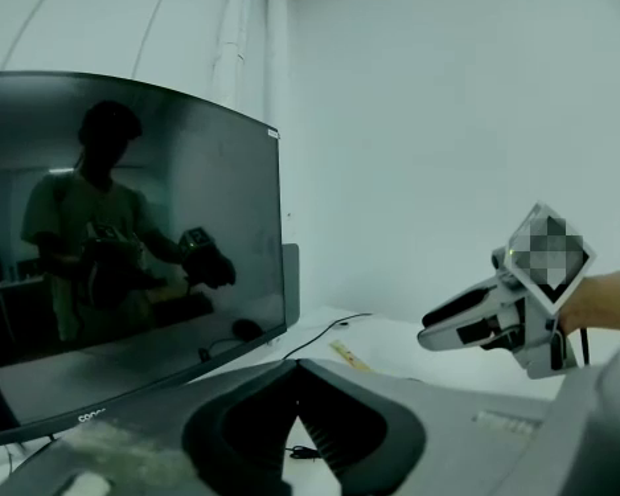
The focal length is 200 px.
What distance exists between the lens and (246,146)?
0.865ft

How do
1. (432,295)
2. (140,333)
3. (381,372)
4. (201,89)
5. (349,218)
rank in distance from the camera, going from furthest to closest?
(349,218), (432,295), (201,89), (381,372), (140,333)

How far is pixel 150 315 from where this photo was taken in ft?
0.544

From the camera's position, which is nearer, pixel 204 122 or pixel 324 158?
pixel 204 122

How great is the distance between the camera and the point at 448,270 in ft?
1.764

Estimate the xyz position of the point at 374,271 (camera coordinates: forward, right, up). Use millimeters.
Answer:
(653, 216, -78)

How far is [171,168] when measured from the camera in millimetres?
181

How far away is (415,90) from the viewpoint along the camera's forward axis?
1.708 ft

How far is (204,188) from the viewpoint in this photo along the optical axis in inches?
8.51

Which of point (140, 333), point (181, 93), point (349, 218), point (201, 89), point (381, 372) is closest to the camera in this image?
point (140, 333)

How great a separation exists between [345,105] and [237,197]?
2.082 feet

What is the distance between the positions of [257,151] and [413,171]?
49.5 cm

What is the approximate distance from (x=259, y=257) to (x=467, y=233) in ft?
1.881

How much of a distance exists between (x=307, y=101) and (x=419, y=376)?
0.961 metres

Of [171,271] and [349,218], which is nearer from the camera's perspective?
[171,271]

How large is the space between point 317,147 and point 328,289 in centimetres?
53.7

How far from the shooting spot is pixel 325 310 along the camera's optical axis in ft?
2.326

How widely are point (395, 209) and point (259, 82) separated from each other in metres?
0.623

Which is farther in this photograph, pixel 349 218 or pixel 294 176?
pixel 349 218

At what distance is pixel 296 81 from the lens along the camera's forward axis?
724mm

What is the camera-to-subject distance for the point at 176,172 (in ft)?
0.612

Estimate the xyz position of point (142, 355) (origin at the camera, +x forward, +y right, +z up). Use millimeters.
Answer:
(154, -178, -115)

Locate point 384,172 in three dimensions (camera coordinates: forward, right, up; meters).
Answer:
(0.609, 0.239, 0.241)
